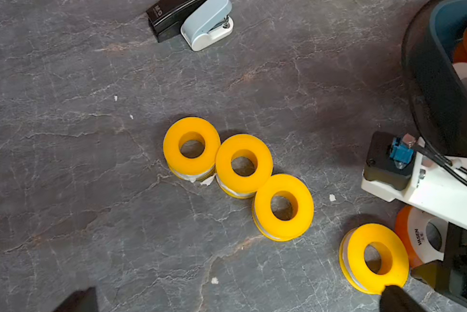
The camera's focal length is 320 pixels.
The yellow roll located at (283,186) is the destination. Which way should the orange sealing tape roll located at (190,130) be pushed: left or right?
right

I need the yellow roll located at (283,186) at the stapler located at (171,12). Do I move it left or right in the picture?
left

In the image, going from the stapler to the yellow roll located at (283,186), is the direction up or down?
down

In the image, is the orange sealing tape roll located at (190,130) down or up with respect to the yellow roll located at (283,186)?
up

